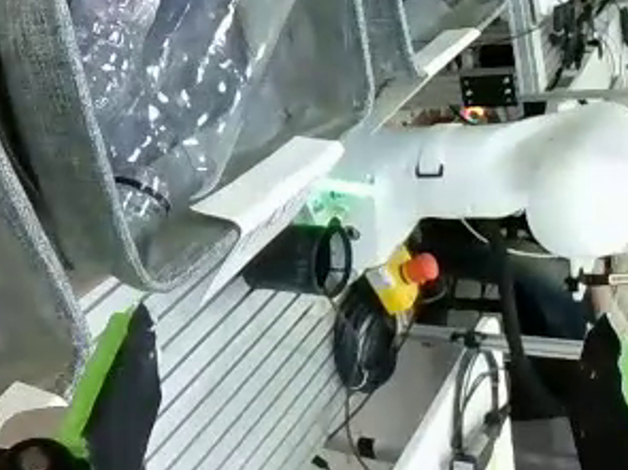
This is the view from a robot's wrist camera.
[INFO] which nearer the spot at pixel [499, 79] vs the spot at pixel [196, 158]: The spot at pixel [196, 158].
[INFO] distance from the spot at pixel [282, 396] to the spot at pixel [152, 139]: 47.6 centimeters.
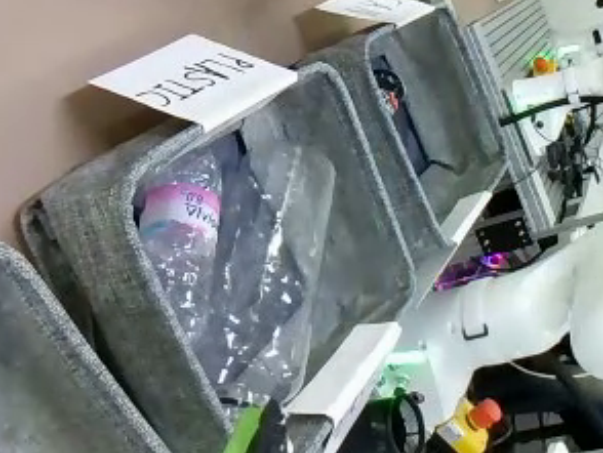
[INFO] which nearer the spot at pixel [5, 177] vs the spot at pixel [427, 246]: The spot at pixel [5, 177].
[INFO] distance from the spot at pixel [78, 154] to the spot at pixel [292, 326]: 19.5 centimeters.
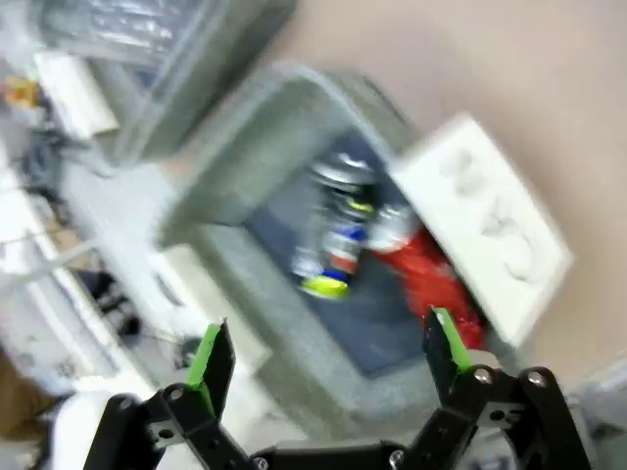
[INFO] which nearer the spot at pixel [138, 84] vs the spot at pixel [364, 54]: The spot at pixel [364, 54].
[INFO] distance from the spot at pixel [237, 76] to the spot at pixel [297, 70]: 11.9 centimeters.
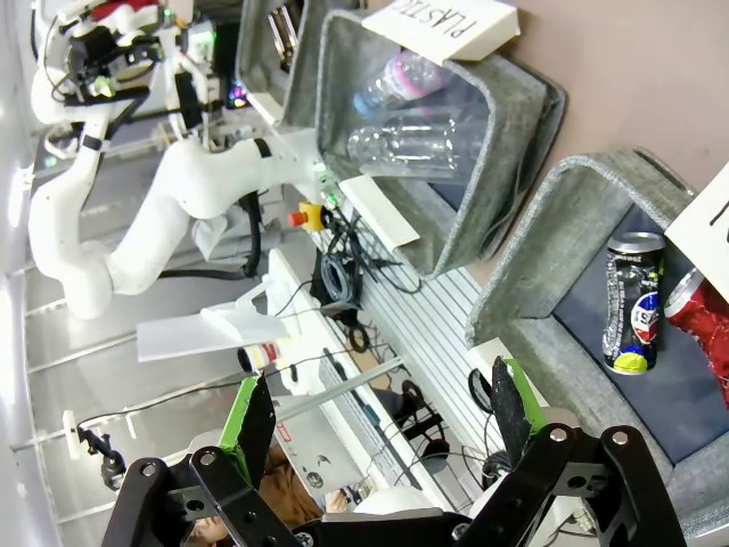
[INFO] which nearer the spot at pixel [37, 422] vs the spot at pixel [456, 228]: The spot at pixel [456, 228].
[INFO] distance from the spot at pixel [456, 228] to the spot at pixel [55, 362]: 273.5 centimeters.
